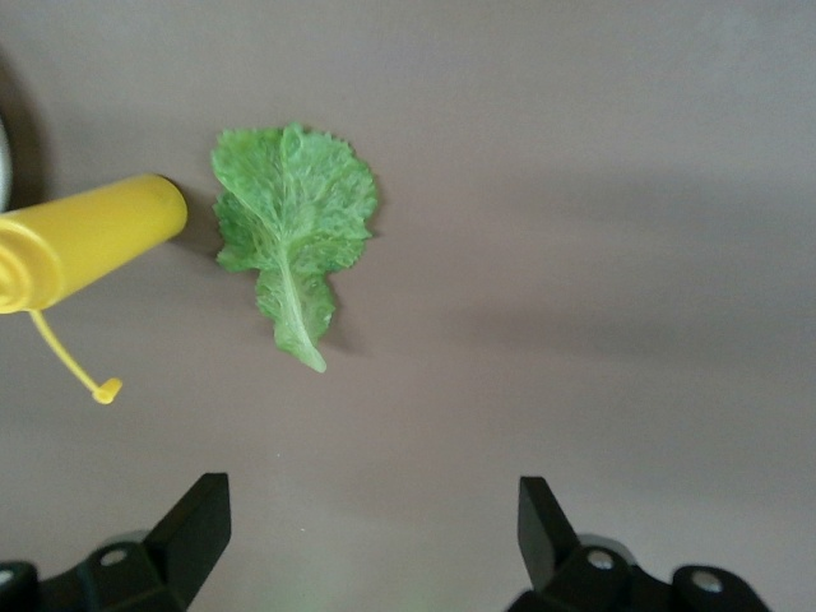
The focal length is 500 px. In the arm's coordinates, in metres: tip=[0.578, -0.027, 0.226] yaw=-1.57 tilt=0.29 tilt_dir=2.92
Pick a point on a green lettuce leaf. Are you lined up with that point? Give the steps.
Green lettuce leaf: at (296, 204)
Going straight down, the gripper lands at: (412, 270)
Gap right in the picture ~ -0.078 m
Gap up in the picture ~ 0.053 m
Picture right, in the arm's axes = (cos(yaw), sin(yaw)) = (cos(-1.57), sin(-1.57)) = (0.001, -1.000)
Picture up, in the arm's axes = (-sin(yaw), cos(yaw)) = (1.000, 0.001)
Move = gap right * picture right + gap up * picture up = -0.078 * (0.001, -1.000) + 0.053 * (1.000, 0.001) = (0.053, 0.078) m
New position = tip + move = (0.578, -0.027) + (0.053, 0.078) = (0.631, 0.051) m
Length of the move = sqrt(0.053**2 + 0.078**2) = 0.094 m
Lined up (within 0.02 m)? 0.094 >= 0.02, so no
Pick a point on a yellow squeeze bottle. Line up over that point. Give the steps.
Yellow squeeze bottle: at (60, 245)
Going straight down, the gripper lands at: (412, 270)
Gap right in the picture ~ -0.167 m
Gap up in the picture ~ 0.055 m
Picture right, in the arm's axes = (cos(yaw), sin(yaw)) = (cos(-1.57), sin(-1.57)) = (0.001, -1.000)
Picture up, in the arm's axes = (-sin(yaw), cos(yaw)) = (1.000, 0.001)
Move = gap right * picture right + gap up * picture up = -0.167 * (0.001, -1.000) + 0.055 * (1.000, 0.001) = (0.055, 0.167) m
New position = tip + move = (0.578, -0.027) + (0.055, 0.167) = (0.633, 0.140) m
Length of the move = sqrt(0.055**2 + 0.167**2) = 0.176 m
Lined up to begin with (within 0.02 m)? 0.176 >= 0.02, so no
